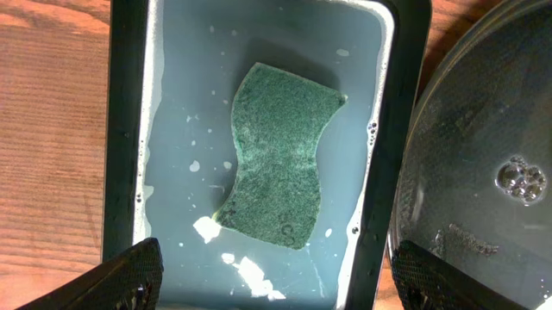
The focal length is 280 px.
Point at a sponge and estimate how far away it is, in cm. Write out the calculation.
Position in the image: (280, 155)
Opposite edges: (256, 238), (295, 75)
Apparent size = sqrt((295 - 256)^2 + (238 - 75)^2) = 168 px
Actual size ≈ 11.3 cm
Depth = focal length * actual size / apparent size = 280 * 11.3 / 168 = 18.8 cm
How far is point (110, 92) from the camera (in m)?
0.161
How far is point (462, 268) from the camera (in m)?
0.247
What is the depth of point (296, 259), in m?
0.227
